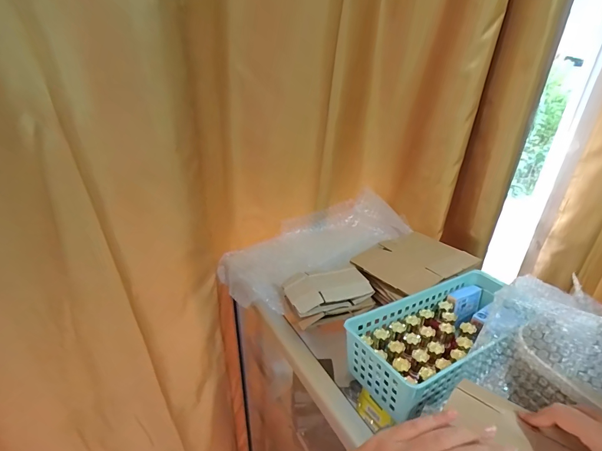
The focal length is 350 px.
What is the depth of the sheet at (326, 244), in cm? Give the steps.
Edges: (230, 296), (393, 210)
True size ≈ 39.1 cm
Apparent size = √((393 − 230)² + (296 − 210)²) = 184 px
Distance = focal length × true size / apparent size = 350 × 39.1 / 184 = 74.4 cm
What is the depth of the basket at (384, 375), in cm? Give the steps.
Edges: (346, 346), (504, 284)
True size ≈ 24.8 cm
Apparent size = √((504 − 346)² + (346 − 284)²) = 170 px
Distance = focal length × true size / apparent size = 350 × 24.8 / 170 = 51.1 cm
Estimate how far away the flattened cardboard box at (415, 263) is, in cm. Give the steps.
Edges: (351, 261), (480, 263)
True size ≈ 24.5 cm
Apparent size = √((480 − 351)² + (263 − 261)²) = 129 px
Distance = focal length × true size / apparent size = 350 × 24.5 / 129 = 66.5 cm
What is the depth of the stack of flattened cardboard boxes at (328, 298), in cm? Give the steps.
Edges: (285, 316), (373, 289)
True size ≈ 16.3 cm
Apparent size = √((373 − 285)² + (316 − 289)²) = 92 px
Distance = focal length × true size / apparent size = 350 × 16.3 / 92 = 62.0 cm
